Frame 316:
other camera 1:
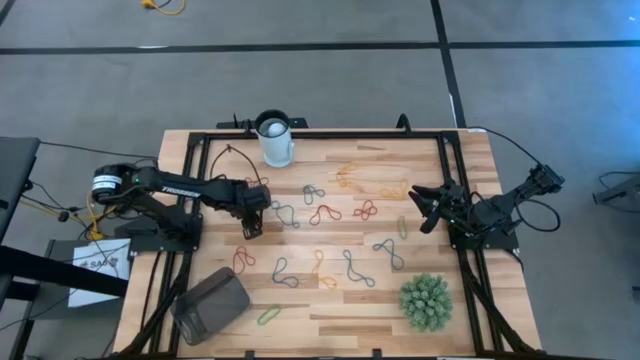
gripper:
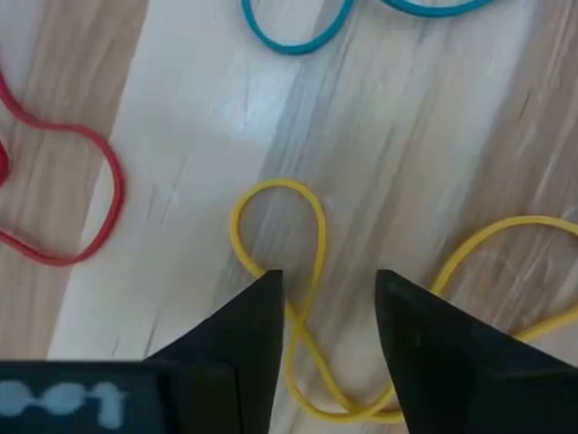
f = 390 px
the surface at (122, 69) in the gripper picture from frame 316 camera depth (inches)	3.8
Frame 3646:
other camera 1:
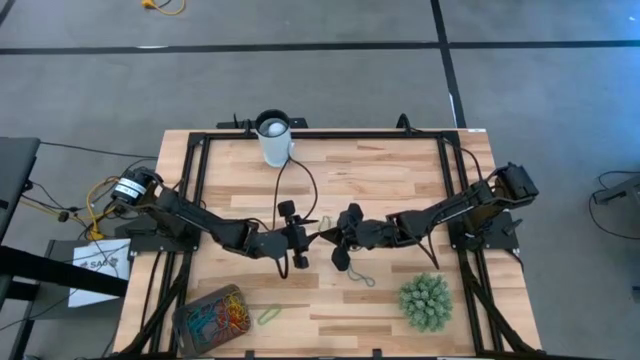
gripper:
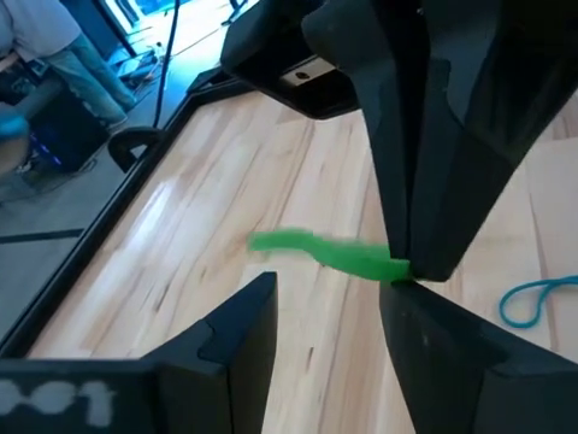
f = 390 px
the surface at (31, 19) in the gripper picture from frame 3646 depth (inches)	102.3
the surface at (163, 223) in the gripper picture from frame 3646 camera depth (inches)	17.6
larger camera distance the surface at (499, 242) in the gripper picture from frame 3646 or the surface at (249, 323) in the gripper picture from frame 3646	surface at (499, 242) in the gripper picture from frame 3646
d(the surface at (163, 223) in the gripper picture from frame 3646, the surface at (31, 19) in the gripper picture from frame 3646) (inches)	116.6
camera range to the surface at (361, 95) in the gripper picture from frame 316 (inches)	3.6
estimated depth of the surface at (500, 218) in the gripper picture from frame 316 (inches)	3.6
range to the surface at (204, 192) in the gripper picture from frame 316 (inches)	3.9
